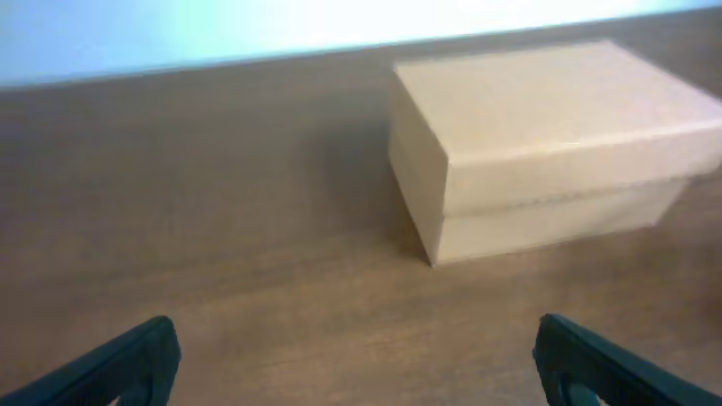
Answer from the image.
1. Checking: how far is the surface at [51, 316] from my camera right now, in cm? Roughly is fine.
26cm or so.
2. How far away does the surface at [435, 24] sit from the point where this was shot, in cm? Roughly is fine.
Looks like 59cm.
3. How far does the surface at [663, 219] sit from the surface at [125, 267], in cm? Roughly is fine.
Somewhere around 44cm.
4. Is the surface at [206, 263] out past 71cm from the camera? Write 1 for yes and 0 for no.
0
